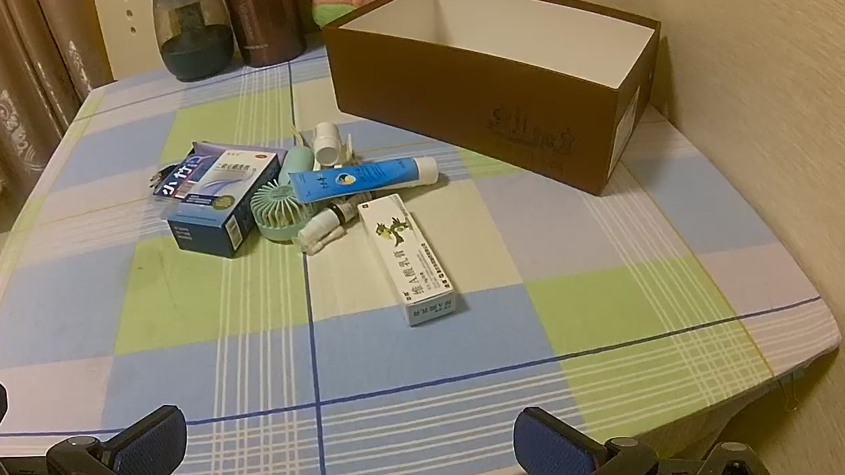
Tell me the distance between the blue tube at column 362, row 178 and the table at column 230, row 310. I need it in inches. Leave out the unit.
Answer:
7
Tell me the distance between the open brown box at column 478, row 108 and the blue medicine box at column 223, row 211. I need it in inches. Leave out the unit.
Answer:
11
Tell me the distance between the mint hand fan at column 279, row 209 and the long white carton at column 409, row 255. I need it in inches. Leave out the unit.
Answer:
5
3 inches wide hole, the long white carton pass or not
Answer:
yes
Which is nearer to the camera, would you say: the long white carton or the small white bottle?
Answer:
long white carton
